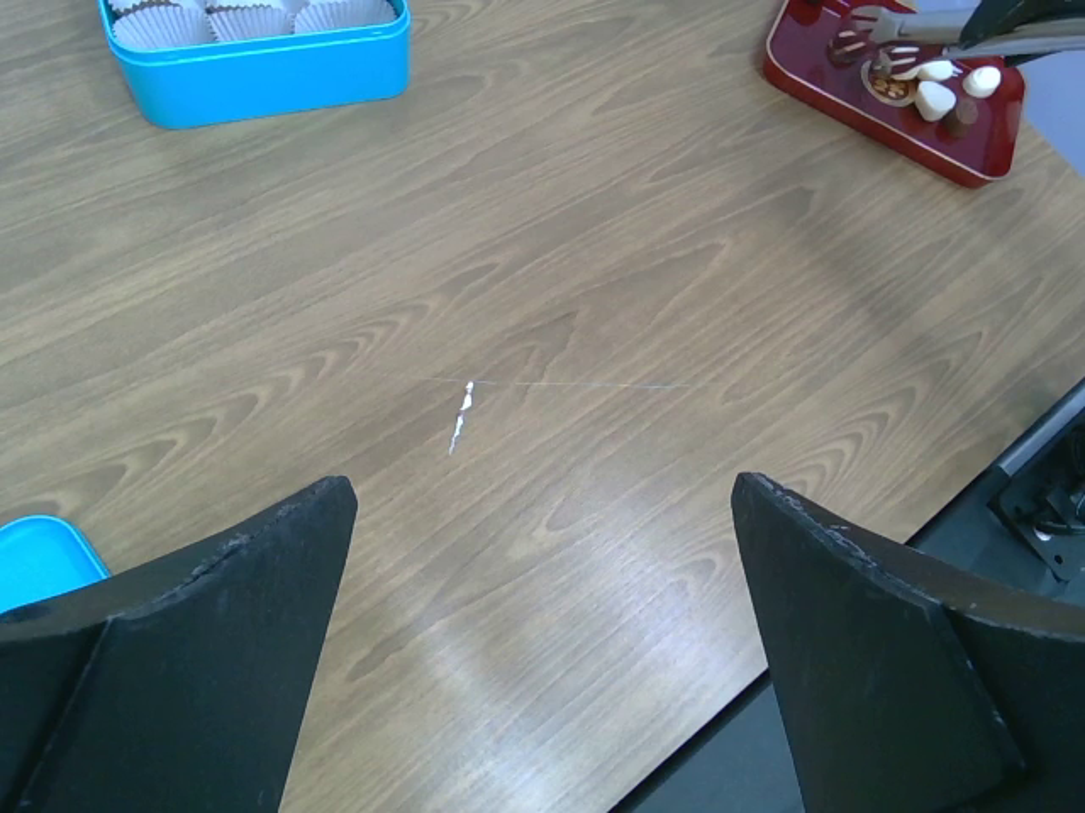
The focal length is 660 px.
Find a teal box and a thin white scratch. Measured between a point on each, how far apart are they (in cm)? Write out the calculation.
Teal box: pixel (216, 83), depth ≈ 41.8 cm
Thin white scratch: pixel (468, 388), depth ≈ 41.9 cm
Offset across the image ≈ 25.3 cm
Depth offset = 41.9 - 41.8 = 0.1 cm
Straight-line distance = √(offset across the image² + depth offset²) = √(25.3² + 0.1²) = 25.3 cm
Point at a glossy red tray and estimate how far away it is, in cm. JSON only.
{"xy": [973, 160], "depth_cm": 59.0}
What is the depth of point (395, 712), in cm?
34.7
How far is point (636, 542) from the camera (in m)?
0.406
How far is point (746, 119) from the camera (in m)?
0.555
